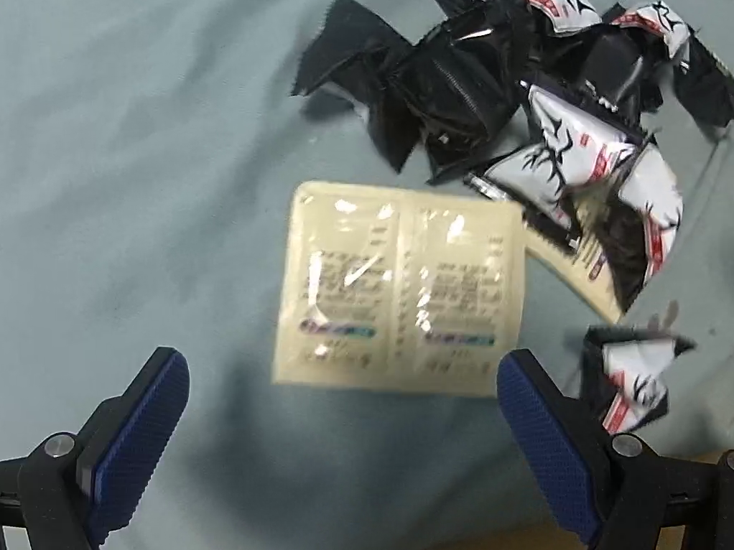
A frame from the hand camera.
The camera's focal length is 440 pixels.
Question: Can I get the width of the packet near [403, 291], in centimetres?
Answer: about 9.2 centimetres

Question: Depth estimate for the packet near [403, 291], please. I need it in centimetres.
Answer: about 16.2 centimetres

